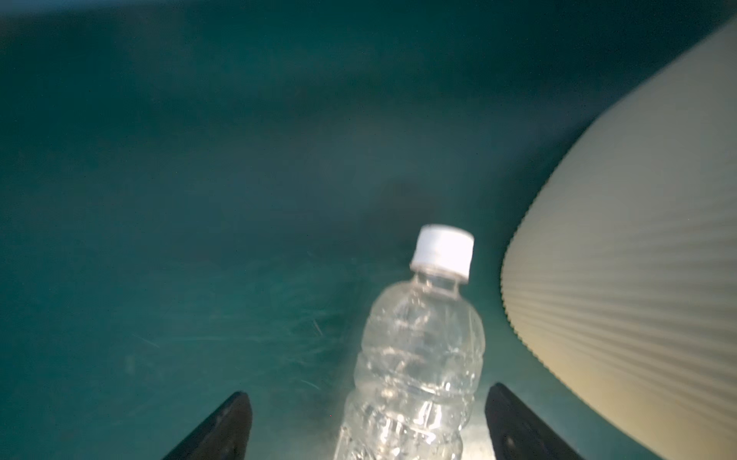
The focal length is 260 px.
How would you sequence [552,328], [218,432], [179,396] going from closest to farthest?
1. [218,432]
2. [552,328]
3. [179,396]

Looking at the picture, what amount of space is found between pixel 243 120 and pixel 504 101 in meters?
0.183

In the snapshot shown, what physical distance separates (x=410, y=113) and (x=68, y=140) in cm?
22.7

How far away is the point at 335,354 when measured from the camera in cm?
17.0

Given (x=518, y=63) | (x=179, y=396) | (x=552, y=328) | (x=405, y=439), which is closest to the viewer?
(x=405, y=439)

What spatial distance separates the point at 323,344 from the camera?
6.71 inches

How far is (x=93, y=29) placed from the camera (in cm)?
17.2

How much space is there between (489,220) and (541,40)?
0.130 m

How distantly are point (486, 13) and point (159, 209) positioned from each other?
260mm

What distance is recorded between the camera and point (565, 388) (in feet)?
0.584

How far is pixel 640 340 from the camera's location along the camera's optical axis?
90mm

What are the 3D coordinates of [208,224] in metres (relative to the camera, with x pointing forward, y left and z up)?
(0.171, 0.103, 0.015)

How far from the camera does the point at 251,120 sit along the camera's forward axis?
175mm

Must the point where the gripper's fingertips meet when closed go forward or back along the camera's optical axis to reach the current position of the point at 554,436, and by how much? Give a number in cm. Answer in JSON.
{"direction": "back", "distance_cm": 2.7}

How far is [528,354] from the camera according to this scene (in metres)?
0.177

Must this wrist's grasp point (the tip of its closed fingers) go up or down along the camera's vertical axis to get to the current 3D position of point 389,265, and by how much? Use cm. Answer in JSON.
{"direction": "up", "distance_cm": 4.1}

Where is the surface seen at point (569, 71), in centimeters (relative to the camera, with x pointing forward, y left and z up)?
(18.7, -14.9, 12.0)

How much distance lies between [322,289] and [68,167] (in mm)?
181

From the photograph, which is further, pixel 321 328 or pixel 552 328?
pixel 321 328

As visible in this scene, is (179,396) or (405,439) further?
(179,396)

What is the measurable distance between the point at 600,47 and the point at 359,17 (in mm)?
178

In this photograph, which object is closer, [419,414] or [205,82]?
[419,414]

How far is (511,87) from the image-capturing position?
0.184 m

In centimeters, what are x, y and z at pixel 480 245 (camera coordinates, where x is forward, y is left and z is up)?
(17.8, -8.1, 0.2)

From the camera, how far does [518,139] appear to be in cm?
18.3

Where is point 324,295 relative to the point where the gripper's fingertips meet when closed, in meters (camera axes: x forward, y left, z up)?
(0.078, 0.026, 0.022)

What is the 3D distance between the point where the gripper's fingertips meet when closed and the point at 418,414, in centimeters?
3.7
